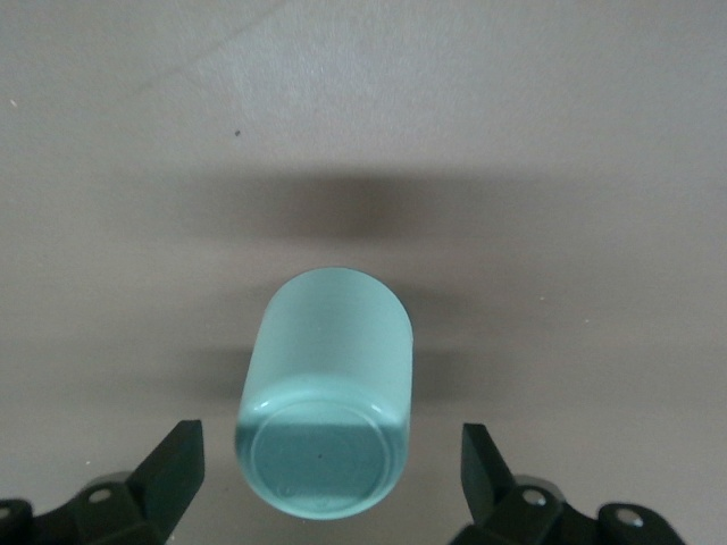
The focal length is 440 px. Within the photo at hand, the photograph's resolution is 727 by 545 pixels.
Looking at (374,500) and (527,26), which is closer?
(374,500)

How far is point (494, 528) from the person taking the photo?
0.304 feet

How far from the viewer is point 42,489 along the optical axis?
24.1 cm

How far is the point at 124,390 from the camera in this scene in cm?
22.2

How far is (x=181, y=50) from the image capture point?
0.574 ft

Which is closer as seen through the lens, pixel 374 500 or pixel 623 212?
pixel 374 500

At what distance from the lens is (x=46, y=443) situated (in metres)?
0.232

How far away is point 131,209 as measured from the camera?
0.637 feet

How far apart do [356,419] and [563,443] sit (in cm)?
15.9

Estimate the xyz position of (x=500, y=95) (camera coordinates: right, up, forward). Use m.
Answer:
(0.055, 0.074, 0.180)

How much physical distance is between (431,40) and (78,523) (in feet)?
0.624

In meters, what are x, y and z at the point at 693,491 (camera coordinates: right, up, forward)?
(0.182, -0.121, 0.242)

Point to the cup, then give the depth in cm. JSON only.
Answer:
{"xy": [331, 375], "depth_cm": 13.1}

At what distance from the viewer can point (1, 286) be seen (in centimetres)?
20.5

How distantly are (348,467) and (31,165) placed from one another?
0.184m

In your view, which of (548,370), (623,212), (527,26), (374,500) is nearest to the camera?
(374,500)

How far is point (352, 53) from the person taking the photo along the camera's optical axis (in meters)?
0.176

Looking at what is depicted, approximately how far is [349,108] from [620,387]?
0.191 metres
